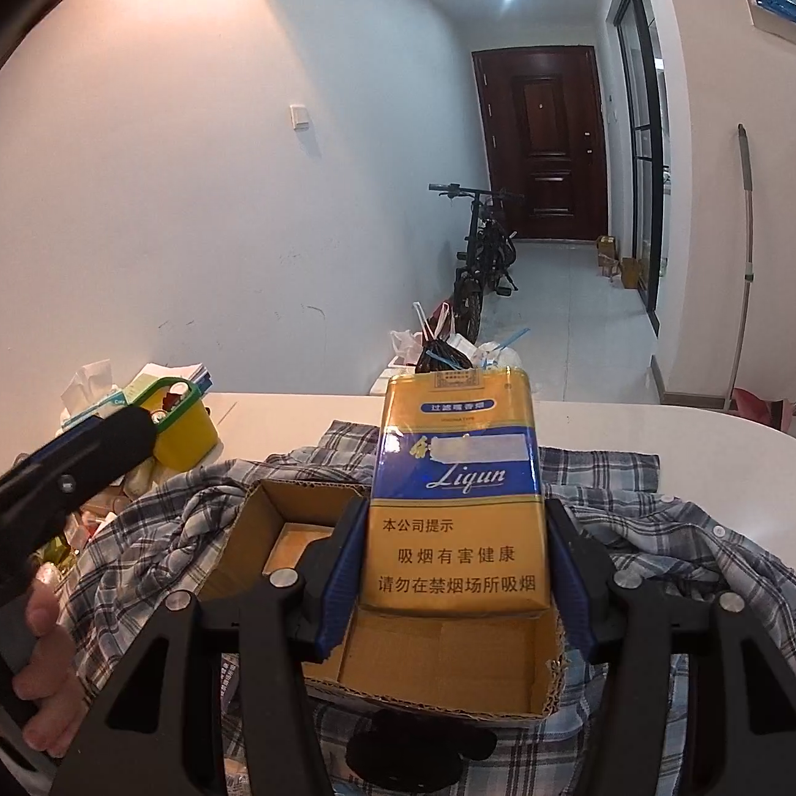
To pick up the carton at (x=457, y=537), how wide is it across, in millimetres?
~50 mm.
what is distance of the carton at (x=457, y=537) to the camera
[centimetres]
~10.0 cm.
